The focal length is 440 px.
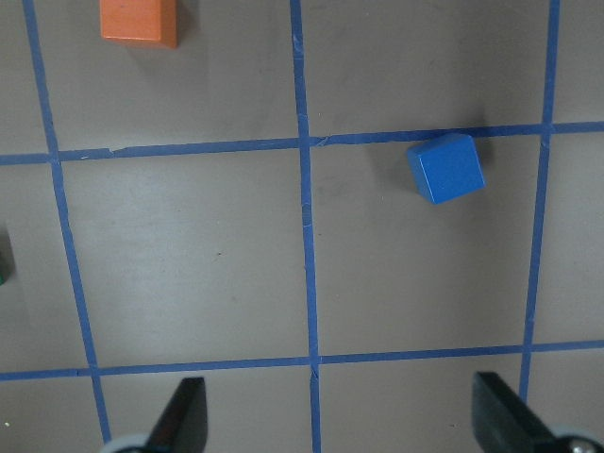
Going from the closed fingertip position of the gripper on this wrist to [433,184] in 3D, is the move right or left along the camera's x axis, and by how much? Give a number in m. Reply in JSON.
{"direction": "right", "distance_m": 0.102}

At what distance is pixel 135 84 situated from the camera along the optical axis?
1.341 ft

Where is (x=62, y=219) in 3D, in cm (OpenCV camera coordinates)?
(-24.2, -0.9, 44.0)

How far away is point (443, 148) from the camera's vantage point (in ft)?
1.238

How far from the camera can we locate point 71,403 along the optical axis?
19.33 inches

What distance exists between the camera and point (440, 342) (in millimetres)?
481

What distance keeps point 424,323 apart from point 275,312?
0.162 meters

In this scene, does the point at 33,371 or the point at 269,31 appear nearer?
the point at 269,31

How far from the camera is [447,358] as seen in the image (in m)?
0.486

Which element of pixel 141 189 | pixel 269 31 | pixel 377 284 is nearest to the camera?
pixel 269 31

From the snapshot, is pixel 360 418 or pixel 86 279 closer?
pixel 86 279

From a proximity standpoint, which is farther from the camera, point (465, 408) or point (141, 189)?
point (465, 408)

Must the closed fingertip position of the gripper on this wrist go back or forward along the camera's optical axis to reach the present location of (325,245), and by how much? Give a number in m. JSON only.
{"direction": "forward", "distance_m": 0.290}

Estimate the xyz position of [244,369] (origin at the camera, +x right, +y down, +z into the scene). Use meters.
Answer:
(-0.065, 0.157, 0.487)

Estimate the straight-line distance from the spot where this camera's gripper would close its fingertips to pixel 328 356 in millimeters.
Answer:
335

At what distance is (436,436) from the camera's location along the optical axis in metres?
0.513

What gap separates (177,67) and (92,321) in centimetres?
27.9

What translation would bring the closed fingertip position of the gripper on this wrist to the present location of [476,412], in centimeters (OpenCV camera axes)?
(4.4, 0.3, -1.8)

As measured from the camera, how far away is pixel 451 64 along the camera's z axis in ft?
1.334

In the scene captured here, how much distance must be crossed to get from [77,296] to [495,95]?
1.529 ft

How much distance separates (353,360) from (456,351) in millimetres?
114

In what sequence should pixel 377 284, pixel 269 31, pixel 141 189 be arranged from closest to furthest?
pixel 269 31
pixel 141 189
pixel 377 284

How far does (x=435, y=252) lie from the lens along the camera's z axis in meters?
0.454

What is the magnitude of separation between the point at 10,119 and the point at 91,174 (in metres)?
0.088

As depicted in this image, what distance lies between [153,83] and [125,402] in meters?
0.347

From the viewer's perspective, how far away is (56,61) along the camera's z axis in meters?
0.403

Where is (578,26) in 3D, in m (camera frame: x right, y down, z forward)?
(0.252, -0.185, 0.399)
